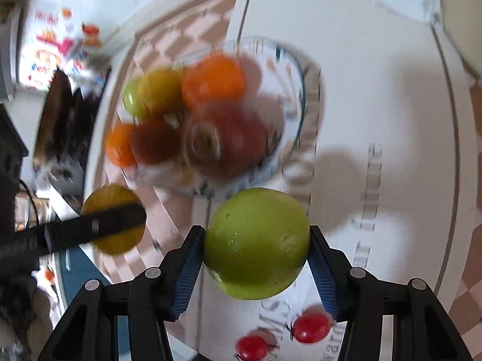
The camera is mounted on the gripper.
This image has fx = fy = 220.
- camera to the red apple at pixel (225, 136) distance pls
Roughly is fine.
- 15 centimeters
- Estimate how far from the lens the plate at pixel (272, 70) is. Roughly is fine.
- 19 centimeters
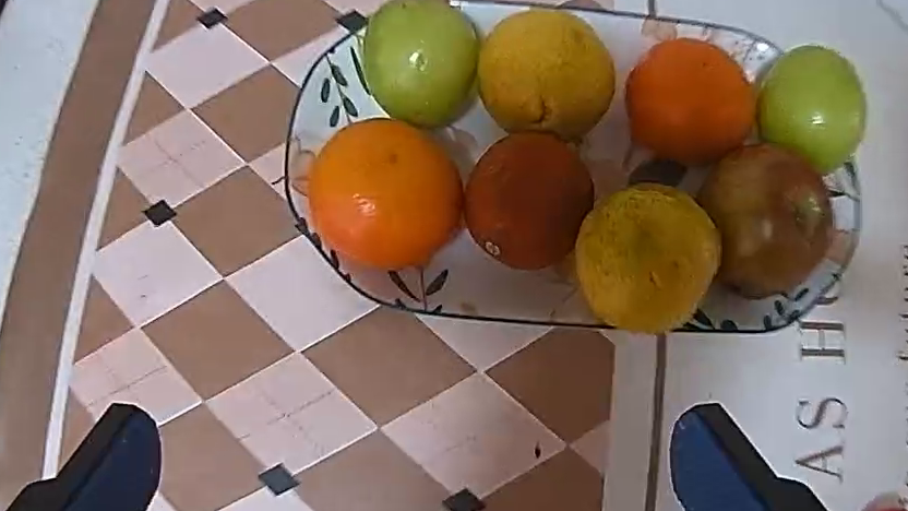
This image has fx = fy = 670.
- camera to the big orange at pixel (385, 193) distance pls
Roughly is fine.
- 26 centimeters
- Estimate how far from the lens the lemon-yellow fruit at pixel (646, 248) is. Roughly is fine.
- 23 centimeters
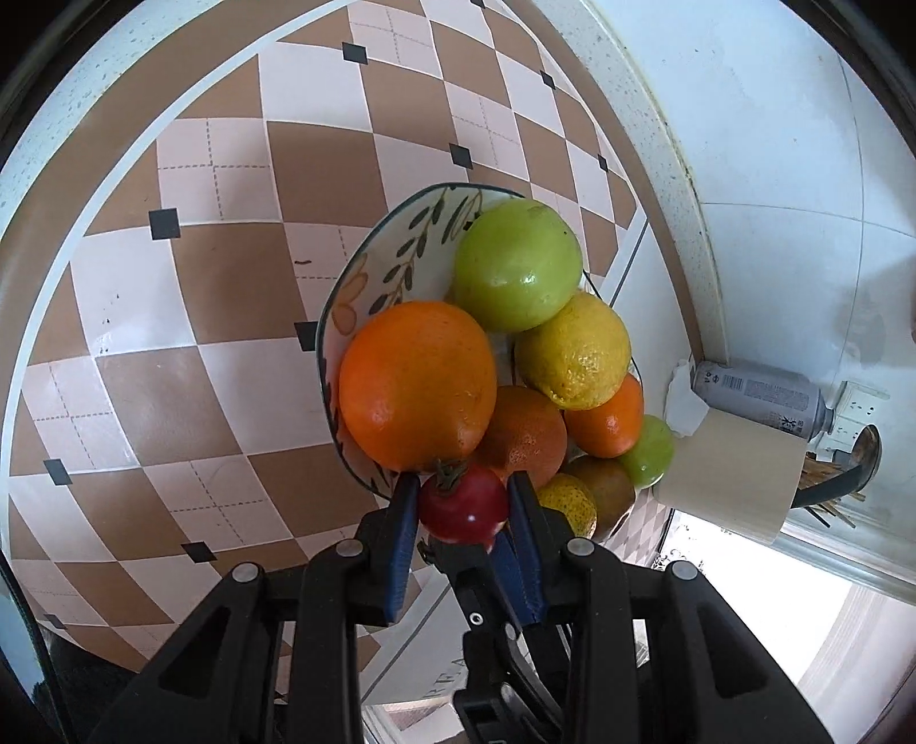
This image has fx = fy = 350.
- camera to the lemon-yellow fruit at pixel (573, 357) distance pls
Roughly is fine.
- 16 centimeters
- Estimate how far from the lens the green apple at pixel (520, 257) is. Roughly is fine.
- 13 centimeters
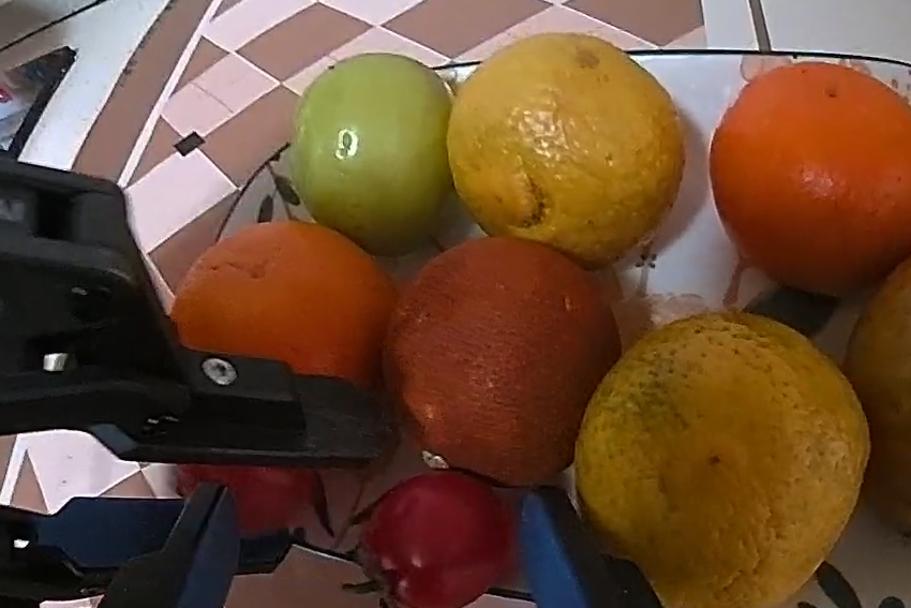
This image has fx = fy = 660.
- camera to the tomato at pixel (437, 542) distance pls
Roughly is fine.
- 12 centimeters
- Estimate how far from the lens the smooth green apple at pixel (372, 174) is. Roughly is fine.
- 17 centimeters
